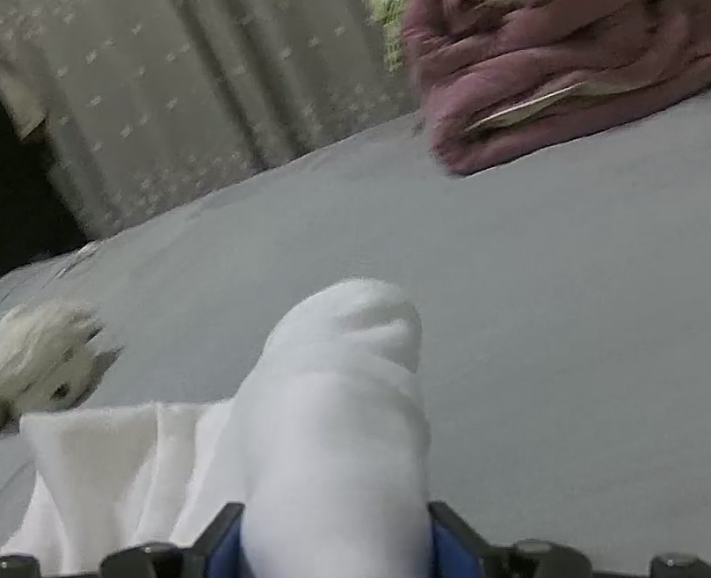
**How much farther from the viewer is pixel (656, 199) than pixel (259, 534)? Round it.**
47 cm

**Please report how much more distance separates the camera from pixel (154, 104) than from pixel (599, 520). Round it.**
241 cm

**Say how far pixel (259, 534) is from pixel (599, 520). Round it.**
23 cm

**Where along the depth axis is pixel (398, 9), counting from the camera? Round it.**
96 cm

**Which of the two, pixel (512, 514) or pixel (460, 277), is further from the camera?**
Pixel (460, 277)

